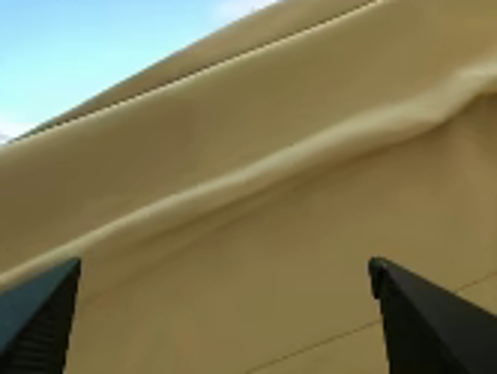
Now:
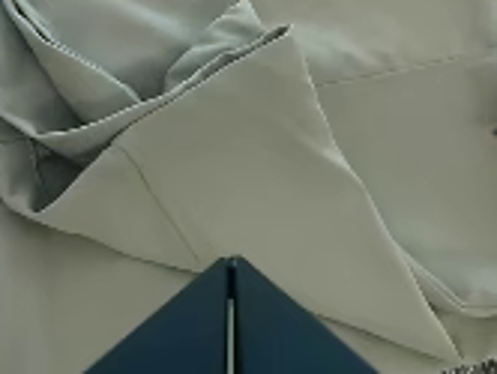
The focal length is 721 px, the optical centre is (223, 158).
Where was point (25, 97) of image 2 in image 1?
out of view
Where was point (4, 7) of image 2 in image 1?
out of view
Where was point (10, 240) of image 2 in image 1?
out of view
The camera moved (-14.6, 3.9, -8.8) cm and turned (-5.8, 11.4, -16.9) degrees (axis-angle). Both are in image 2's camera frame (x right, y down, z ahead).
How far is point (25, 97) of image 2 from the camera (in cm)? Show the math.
Same point in image 1: out of view, so can't triangulate
Depth by eye ~ 36.6 cm
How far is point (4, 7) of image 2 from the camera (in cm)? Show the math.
Same point in image 1: out of view, so can't triangulate
Depth by eye ~ 37.0 cm
